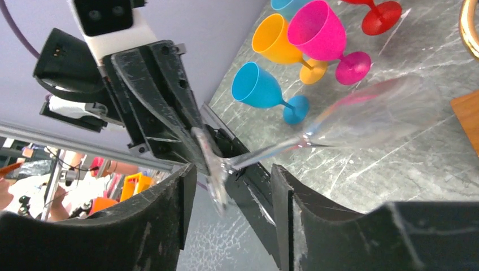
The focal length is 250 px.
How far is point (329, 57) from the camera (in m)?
0.433
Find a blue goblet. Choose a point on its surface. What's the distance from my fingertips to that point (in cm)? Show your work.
Where the fingertips would meet: at (234, 165), depth ~ 14.9 cm
Blue goblet: at (266, 93), depth ~ 48.1 cm
Forward = object depth - fingertip depth = 48.1 - 14.9 = 33.2 cm
Right of the fingertips ~ 5.1 cm
Down from the fingertips ~ -9.9 cm
Distance = sqrt(forward**2 + right**2 + down**2) = sqrt(33.2**2 + 5.1**2 + (-9.9)**2) = 35.0 cm
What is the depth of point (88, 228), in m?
0.045
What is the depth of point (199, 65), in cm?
86.1
